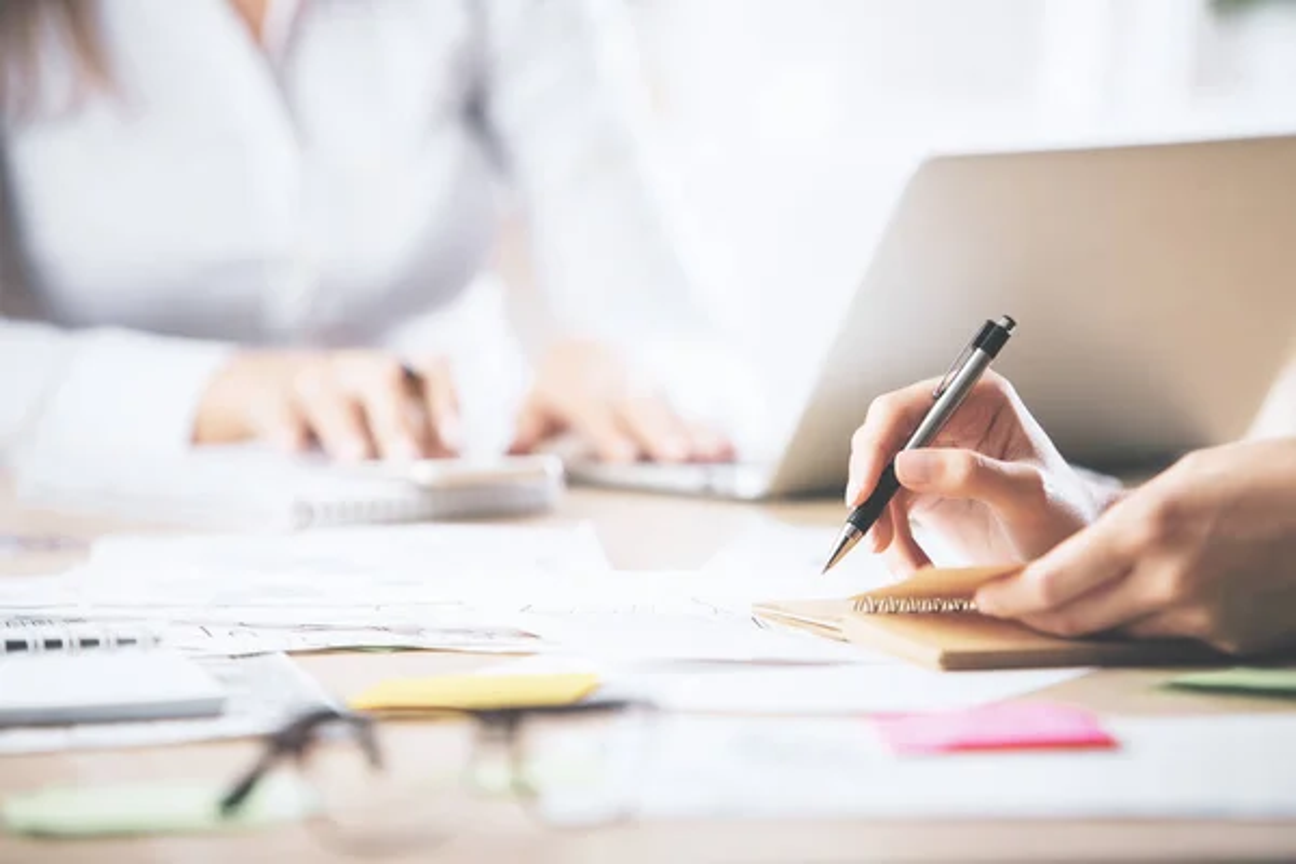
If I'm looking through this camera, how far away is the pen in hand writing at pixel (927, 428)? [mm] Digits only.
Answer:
892
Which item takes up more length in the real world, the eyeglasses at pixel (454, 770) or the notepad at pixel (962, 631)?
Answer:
notepad
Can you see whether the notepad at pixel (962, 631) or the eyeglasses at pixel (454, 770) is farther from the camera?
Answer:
notepad
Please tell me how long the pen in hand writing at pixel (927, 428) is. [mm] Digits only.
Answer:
126
